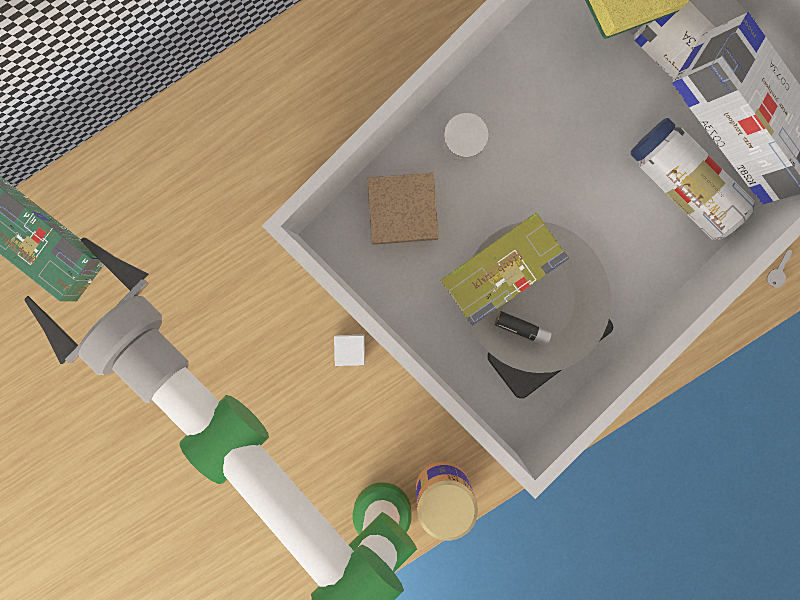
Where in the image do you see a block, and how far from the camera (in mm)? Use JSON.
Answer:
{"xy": [349, 350], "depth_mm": 1122}

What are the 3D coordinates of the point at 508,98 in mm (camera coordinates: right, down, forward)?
(131, -243, 1149)

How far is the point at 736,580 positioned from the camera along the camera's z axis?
6.320 feet

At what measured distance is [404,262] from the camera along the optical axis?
1.152 meters

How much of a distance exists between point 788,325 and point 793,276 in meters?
0.827

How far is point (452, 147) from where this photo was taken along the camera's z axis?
1101 mm

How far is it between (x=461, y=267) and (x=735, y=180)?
381mm

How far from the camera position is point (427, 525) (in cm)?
103.7

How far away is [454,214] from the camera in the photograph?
45.31 inches

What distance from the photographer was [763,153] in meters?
1.020

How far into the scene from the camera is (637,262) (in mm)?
1152

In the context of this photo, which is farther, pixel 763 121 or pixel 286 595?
pixel 286 595

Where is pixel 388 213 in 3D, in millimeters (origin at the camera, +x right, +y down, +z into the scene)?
(-13, -101, 1117)

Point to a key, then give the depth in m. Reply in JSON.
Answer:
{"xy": [778, 272], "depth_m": 1.151}

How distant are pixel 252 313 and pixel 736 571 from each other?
1.271m

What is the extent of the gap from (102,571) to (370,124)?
63.5 cm

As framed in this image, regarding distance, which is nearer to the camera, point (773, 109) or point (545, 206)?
point (773, 109)

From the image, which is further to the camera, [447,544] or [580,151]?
[447,544]

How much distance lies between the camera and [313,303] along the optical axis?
1.156 m
